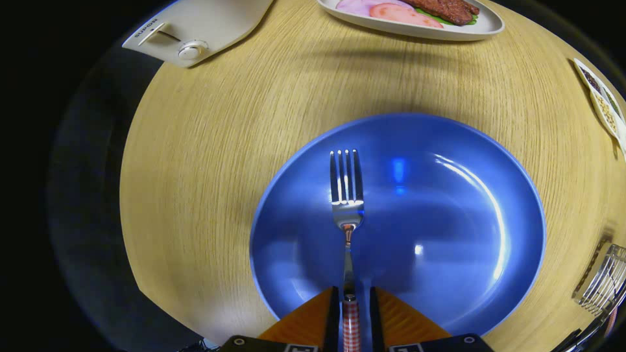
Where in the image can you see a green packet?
I don't see the green packet anywhere in the frame.
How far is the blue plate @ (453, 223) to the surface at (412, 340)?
I get 9.2 cm.
